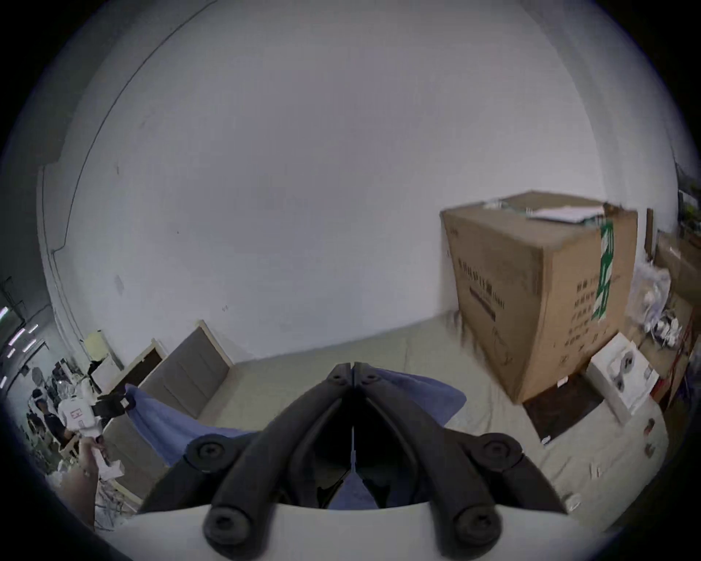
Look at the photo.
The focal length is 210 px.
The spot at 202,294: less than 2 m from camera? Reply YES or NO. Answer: YES
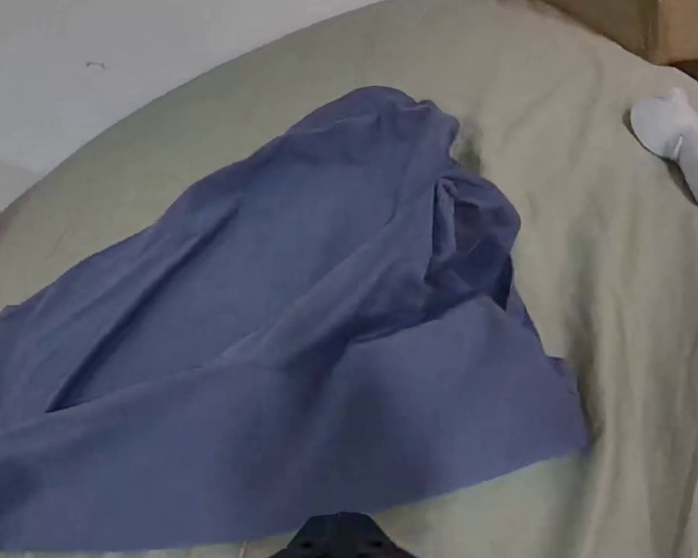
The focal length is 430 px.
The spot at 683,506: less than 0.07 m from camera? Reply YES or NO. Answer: NO
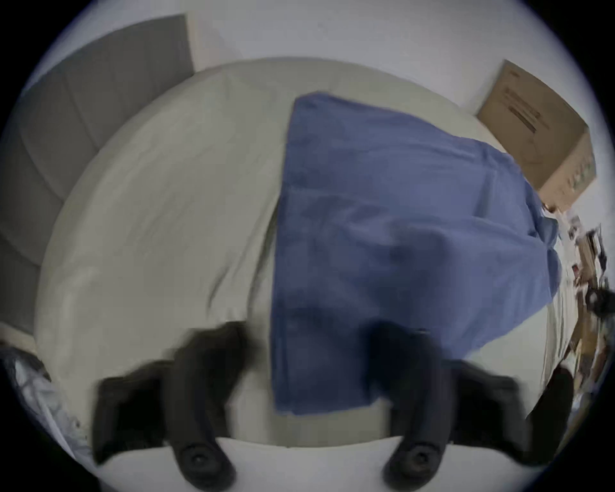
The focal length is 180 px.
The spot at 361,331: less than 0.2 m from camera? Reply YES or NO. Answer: YES
